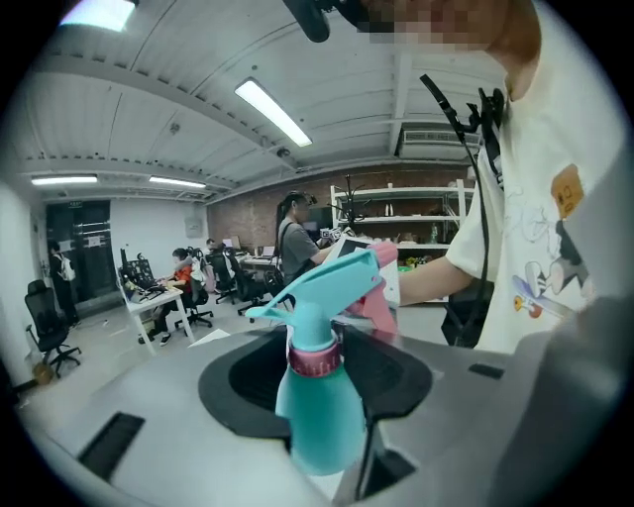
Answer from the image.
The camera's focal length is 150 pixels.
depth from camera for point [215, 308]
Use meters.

About 2.467 meters.

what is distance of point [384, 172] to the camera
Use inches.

About 101.1 inches.

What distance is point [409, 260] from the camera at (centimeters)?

About 231.1 centimeters.

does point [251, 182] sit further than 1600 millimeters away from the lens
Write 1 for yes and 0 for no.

1

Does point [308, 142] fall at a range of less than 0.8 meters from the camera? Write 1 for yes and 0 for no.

0

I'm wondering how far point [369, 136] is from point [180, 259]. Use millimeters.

About 3555 millimeters.

